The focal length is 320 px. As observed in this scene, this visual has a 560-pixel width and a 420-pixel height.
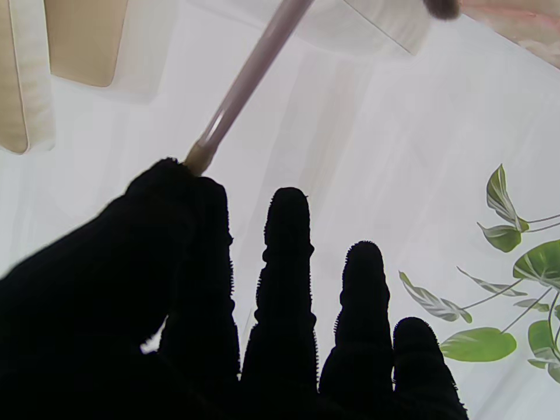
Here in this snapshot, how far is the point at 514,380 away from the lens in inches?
23.94

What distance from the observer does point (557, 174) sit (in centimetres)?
49.8

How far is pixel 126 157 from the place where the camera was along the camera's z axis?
0.383 meters

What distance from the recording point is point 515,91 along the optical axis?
46.0 centimetres

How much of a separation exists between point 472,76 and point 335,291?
36.2 centimetres

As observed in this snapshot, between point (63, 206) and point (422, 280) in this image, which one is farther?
point (422, 280)

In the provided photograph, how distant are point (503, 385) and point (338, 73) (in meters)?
0.646

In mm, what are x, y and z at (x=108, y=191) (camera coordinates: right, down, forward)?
(-214, -23, 386)

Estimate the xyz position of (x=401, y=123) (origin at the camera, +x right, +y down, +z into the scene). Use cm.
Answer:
(16.9, -12.1, 45.9)

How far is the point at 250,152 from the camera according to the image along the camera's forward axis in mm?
417

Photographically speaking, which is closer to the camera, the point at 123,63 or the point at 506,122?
the point at 123,63

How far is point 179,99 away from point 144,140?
66 mm

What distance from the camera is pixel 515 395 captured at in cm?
61.8

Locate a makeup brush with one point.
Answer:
[248, 76]

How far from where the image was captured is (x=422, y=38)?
1.397ft

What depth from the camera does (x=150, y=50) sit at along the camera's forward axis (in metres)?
0.364

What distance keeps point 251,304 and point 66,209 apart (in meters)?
0.276

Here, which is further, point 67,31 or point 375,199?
point 375,199
